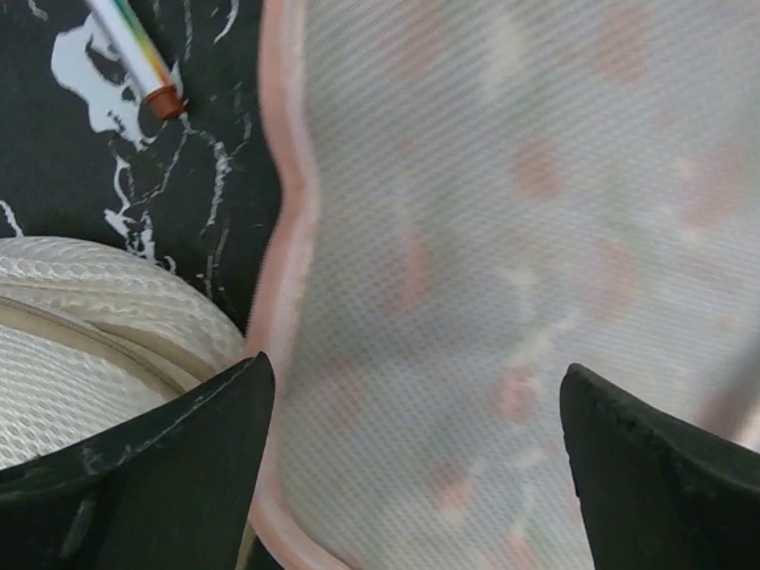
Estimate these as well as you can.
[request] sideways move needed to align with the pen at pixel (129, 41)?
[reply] Maybe 8.3 centimeters left.
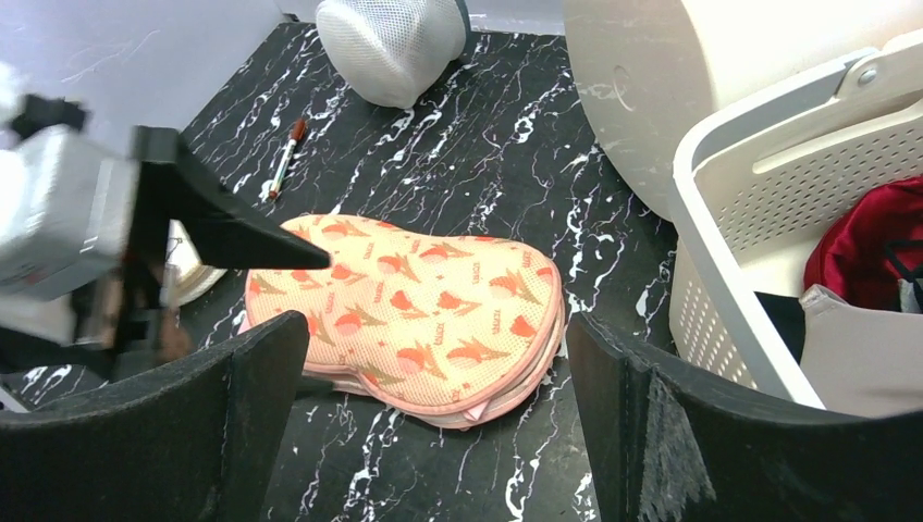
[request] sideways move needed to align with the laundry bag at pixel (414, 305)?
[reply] Maybe 3.2 centimeters left.
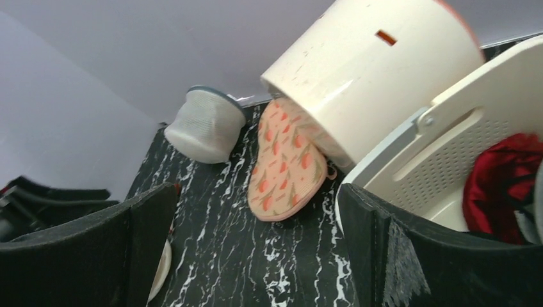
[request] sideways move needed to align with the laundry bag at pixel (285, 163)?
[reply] Maybe 3.8 centimeters right.
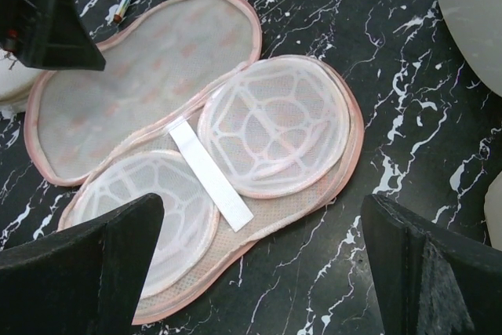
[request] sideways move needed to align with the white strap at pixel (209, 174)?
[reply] Maybe 5.6 centimeters left.
